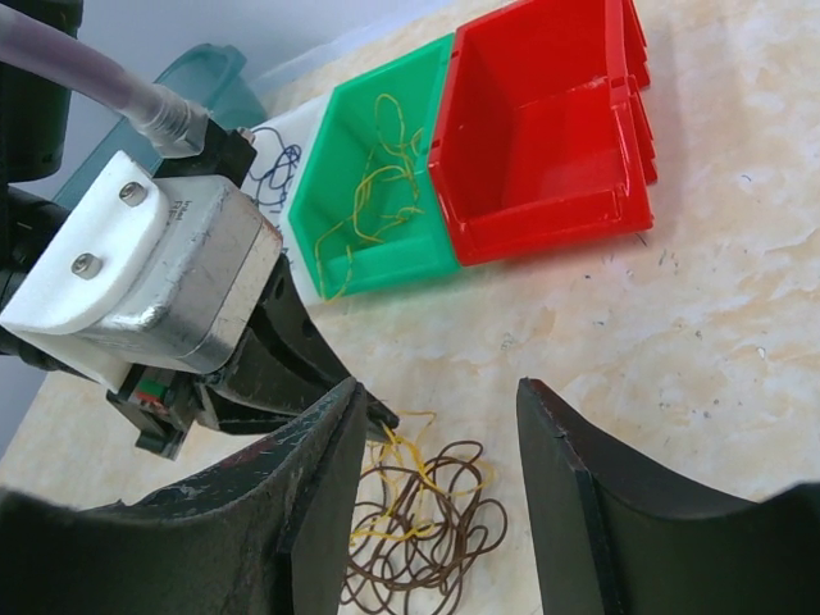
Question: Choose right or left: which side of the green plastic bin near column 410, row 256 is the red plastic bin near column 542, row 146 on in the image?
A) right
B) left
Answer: A

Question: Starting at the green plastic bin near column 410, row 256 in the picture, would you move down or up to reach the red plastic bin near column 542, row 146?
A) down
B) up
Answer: B

